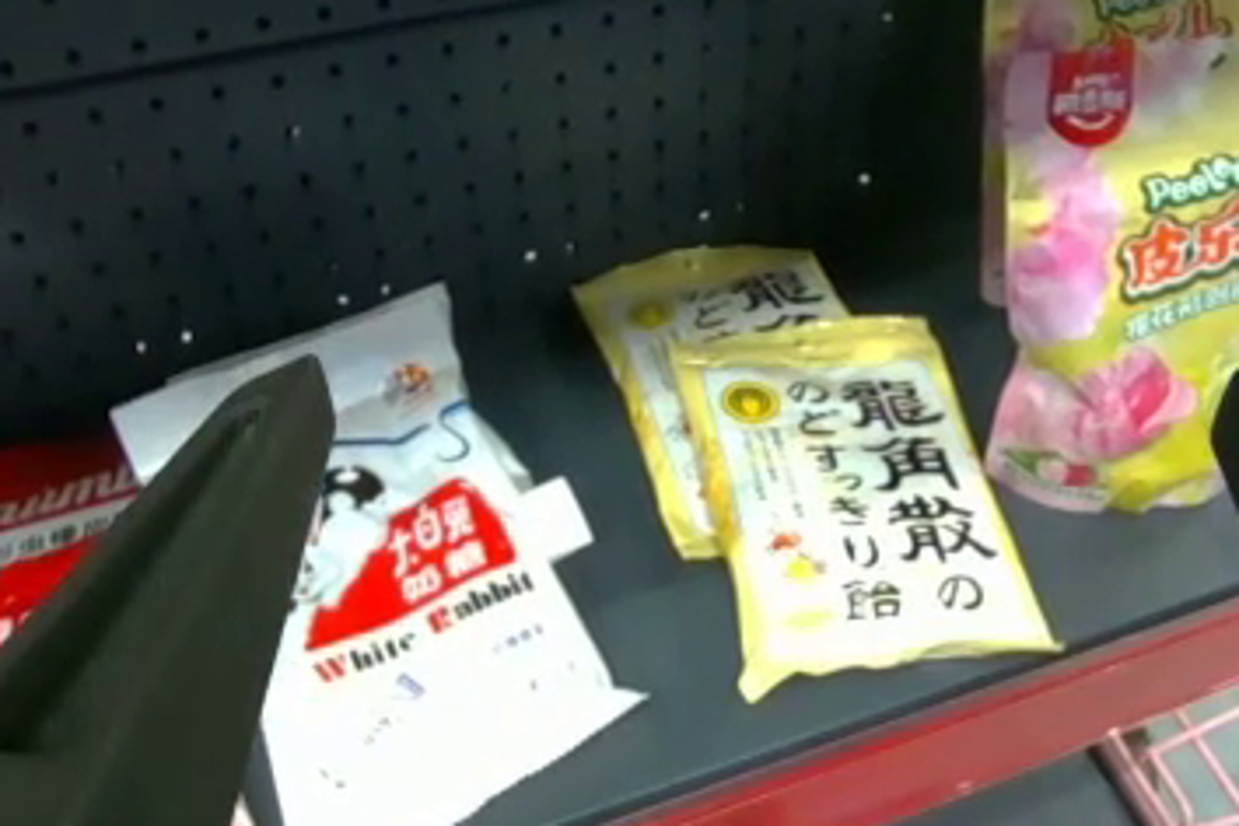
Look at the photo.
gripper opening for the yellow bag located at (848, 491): 0.12 meters
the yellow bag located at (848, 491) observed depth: 0.49 meters
